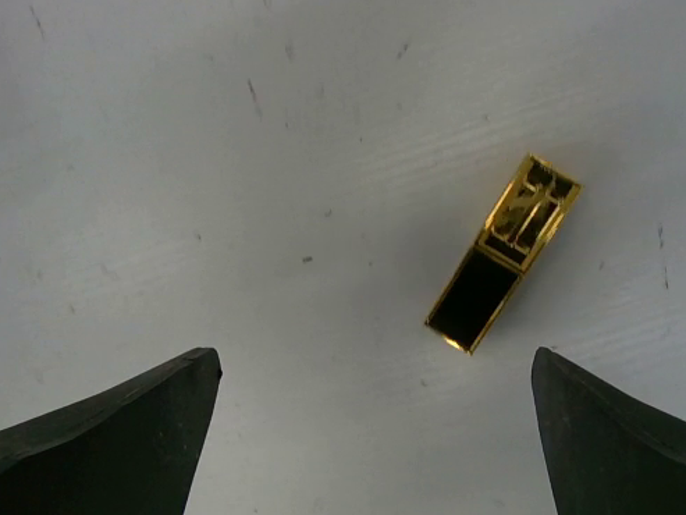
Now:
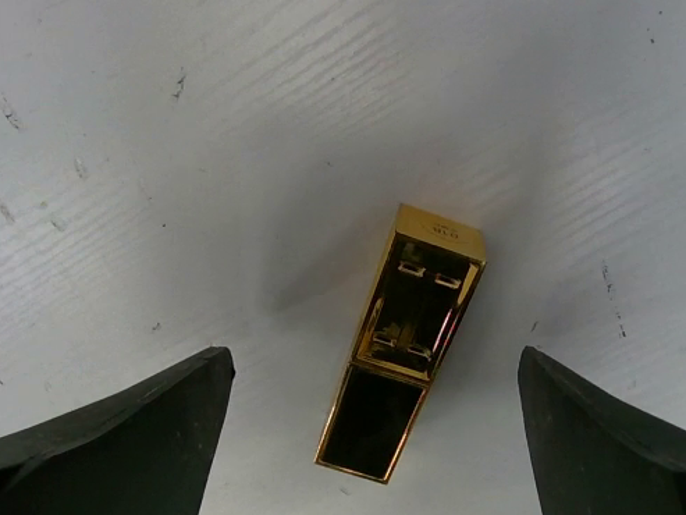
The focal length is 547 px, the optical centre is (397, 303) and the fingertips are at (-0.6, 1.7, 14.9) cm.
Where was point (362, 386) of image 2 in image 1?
[475, 266]
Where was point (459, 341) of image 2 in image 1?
[546, 261]
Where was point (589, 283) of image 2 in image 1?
[646, 239]
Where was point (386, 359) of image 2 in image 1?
[497, 249]
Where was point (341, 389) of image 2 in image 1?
[460, 266]
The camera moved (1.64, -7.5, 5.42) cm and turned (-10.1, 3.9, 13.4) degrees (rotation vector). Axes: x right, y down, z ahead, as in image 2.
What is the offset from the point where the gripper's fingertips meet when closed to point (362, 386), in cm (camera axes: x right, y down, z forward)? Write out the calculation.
In image 1: (475, 266)
Lens distortion: small
Corrected for the turn = (475, 266) rotated by (10.1, -3.9, -13.4) degrees = (417, 155)
Shift in y = 155 − 386 = -231 px
Pixels from centre = 155 − 303 = -148 px
Depth = (focal length × move down − pixels from centre × move ahead) / shift = (547 × (-7.5) − (-148) × 5.42) / (-231) = (-4102.5 − (-802.16)) / (-231) = -3300.34 / (-231) = 14.3 cm
Right of the camera = (x − centre x) × depth / focal length = (362 − 397) × 14.3 / 547 = -0.9 cm
Down from the camera = (y − centre y) × depth / focal length = (386 − 303) × 14.3 / 547 = 2.2 cm
Offset = (right, down, depth) − fingertips = (-0.9, 2.2, 14.3) − (-0.6, 1.7, 14.9) = (-0.3, 0.5, -0.6) cm
Between the fingers? yes
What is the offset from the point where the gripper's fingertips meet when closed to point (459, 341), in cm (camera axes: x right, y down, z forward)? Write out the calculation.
In image 1: (546, 261)
Lens distortion: small
Corrected for the turn = (546, 261) rotated by (10.1, -3.9, -13.4) degrees = (486, 134)
Shift in y = 134 − 341 = -207 px
Pixels from centre = 134 − 303 = -169 px
Depth = (focal length × move down − pixels from centre × move ahead) / shift = (547 × (-7.5) − (-169) × 5.42) / (-207) = (-4102.5 − (-915.98)) / (-207) = -3186.52 / (-207) = 15.4 cm
Right of the camera = (x − centre x) × depth / focal length = (459 − 397) × 15.4 / 547 = 1.7 cm
Down from the camera = (y − centre y) × depth / focal length = (341 − 303) × 15.4 / 547 = 1.1 cm
Offset = (right, down, depth) − fingertips = (1.7, 1.1, 15.4) − (-0.6, 1.7, 14.9) = (2.3, -0.6, 0.5) cm
Between the fingers? maybe
